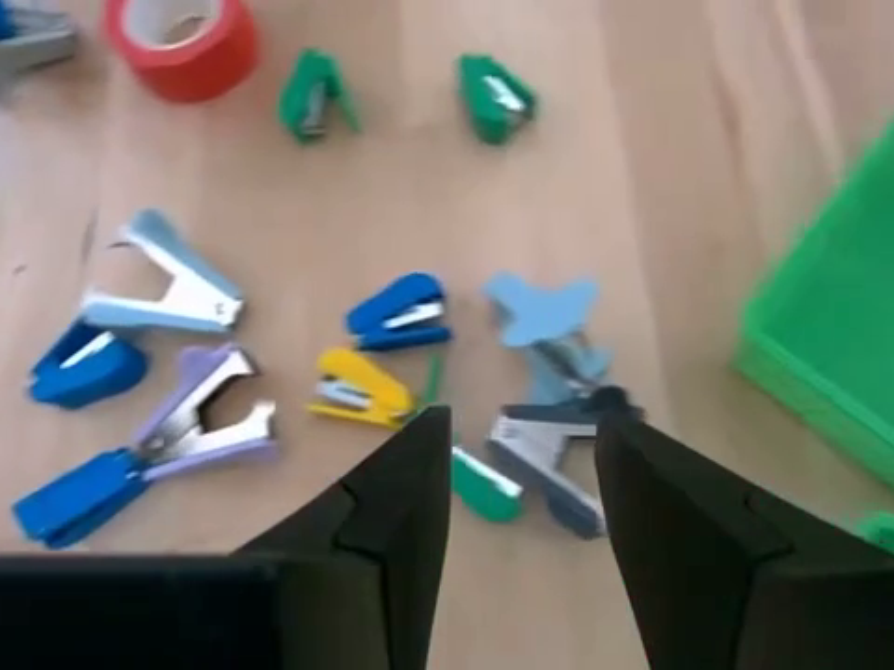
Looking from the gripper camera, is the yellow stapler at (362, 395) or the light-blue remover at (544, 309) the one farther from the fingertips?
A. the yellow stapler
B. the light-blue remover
A.
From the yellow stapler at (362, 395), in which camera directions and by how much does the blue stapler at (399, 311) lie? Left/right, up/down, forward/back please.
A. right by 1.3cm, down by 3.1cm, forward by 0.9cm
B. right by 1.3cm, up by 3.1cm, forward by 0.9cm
B.
